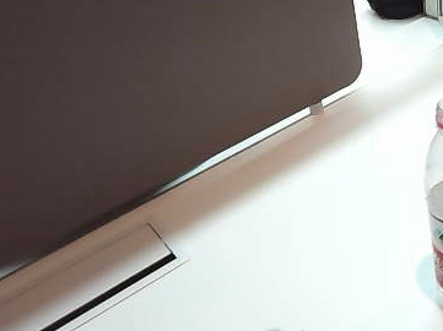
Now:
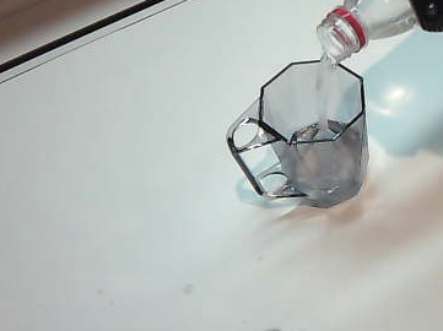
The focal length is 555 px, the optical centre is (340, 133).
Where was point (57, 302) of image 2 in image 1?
out of view
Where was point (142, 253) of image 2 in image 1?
out of view
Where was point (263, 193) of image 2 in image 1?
out of view
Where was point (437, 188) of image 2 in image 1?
out of view
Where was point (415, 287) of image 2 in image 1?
out of view
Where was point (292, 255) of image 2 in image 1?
out of view
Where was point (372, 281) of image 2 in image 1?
out of view
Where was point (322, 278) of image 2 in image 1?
out of view
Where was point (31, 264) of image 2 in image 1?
out of view
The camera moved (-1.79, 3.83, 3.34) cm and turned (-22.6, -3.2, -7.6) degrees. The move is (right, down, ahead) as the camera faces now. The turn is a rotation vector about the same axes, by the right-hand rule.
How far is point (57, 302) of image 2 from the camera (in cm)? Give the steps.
Same point in image 1: out of view, so can't triangulate
Depth ≈ 44.4 cm
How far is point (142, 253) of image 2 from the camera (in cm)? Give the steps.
Same point in image 1: out of view, so can't triangulate
Depth ≈ 46.0 cm
